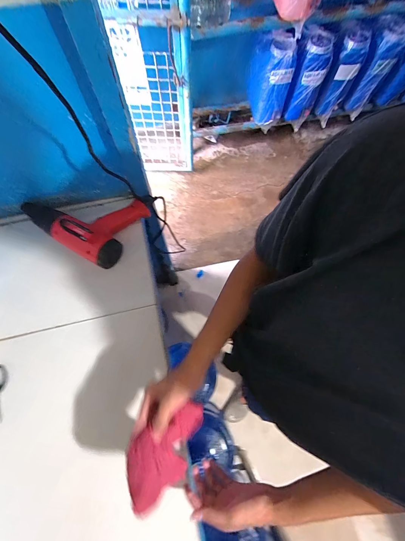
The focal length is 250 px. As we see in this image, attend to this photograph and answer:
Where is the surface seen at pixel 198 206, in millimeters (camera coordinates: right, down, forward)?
(-23, -412, 1625)

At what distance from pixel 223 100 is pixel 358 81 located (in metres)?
0.807

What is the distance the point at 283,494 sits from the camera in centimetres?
39.6

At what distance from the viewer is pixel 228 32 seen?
1129 millimetres

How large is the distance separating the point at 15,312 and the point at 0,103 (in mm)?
417

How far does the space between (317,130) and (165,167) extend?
1.062 m

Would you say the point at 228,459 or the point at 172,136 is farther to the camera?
the point at 172,136

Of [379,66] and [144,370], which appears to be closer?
[144,370]

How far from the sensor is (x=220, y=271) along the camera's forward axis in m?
1.449

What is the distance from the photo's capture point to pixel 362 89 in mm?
1434

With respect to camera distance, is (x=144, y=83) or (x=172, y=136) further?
(x=172, y=136)

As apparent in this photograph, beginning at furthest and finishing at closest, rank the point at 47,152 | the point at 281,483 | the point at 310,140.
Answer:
1. the point at 310,140
2. the point at 281,483
3. the point at 47,152

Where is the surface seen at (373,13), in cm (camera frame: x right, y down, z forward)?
(75.9, -113.9, 111.8)

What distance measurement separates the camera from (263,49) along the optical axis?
1302 mm

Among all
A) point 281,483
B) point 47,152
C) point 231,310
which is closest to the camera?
point 231,310

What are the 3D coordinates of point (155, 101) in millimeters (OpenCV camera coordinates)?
(-230, -828, 1242)

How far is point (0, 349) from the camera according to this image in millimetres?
536

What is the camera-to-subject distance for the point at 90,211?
65.1 centimetres

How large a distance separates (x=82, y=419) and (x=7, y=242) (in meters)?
0.442

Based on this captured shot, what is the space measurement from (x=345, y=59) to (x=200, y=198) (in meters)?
1.009

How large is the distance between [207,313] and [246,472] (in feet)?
2.308

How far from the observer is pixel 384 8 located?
1.088 m

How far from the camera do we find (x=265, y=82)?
4.395ft
